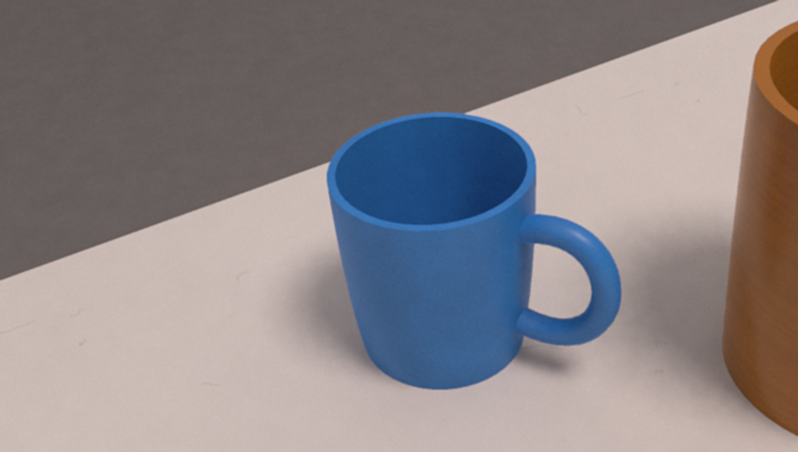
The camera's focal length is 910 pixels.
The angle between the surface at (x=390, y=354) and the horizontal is 85°.
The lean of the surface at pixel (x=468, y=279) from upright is 1°.
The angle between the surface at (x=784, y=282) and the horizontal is 87°.
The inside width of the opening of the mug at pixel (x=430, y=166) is 66 mm.
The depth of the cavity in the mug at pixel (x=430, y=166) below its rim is 74 mm.
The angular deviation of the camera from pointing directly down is 53°.
